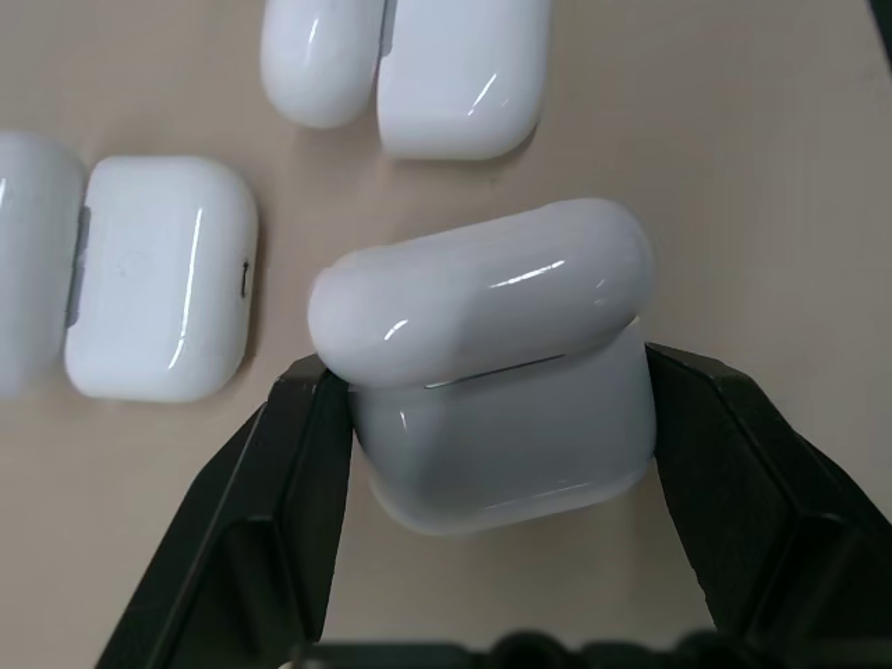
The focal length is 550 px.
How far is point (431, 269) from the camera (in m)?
0.074
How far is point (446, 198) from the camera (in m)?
0.106
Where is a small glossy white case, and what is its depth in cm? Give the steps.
Position in the image: (149, 285)
Opposite edges: (119, 398), (130, 157)
Size in the image = √((130 − 119)² + (398 − 157)²) = 241 px
True size ≈ 4.5 cm
Distance from the camera = focal length × true size / size in the image = 550 × 4.5 / 241 = 10.3 cm
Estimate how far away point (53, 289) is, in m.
0.095
